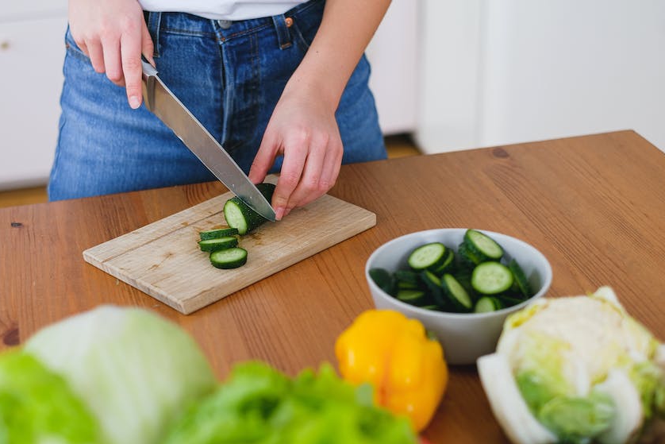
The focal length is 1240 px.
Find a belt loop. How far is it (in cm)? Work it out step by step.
Pixel: (155, 30)
Edge pixels: (153, 12), (156, 56)
Span in the image = sqrt((156 - 153)**2 + (56 - 12)**2) = 44 px
Real span ~ 4.9 cm
Depth = focal length * real span / span in the image = 1240 * 4.9 / 44 = 138.1 cm
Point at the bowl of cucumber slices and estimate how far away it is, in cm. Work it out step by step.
Pixel: (459, 283)
Edge pixels: (367, 279), (547, 290)
Span in the image = sqrt((547 - 367)**2 + (290 - 279)**2) = 180 px
Real span ~ 15.1 cm
Depth = focal length * real span / span in the image = 1240 * 15.1 / 180 = 104.0 cm
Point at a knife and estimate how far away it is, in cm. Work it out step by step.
Pixel: (201, 141)
Edge pixels: (142, 62), (272, 221)
Span in the image = sqrt((272 - 142)**2 + (221 - 62)**2) = 205 px
Real span ~ 20.5 cm
Depth = focal length * real span / span in the image = 1240 * 20.5 / 205 = 124.0 cm
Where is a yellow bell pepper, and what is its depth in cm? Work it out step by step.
Pixel: (394, 364)
Edge pixels: (352, 322), (436, 407)
Span in the image = sqrt((436 - 352)**2 + (407 - 322)**2) = 120 px
Real span ~ 9.2 cm
Depth = focal length * real span / span in the image = 1240 * 9.2 / 120 = 95.1 cm
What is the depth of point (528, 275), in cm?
105.4
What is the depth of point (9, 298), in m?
1.157
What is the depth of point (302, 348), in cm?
106.5
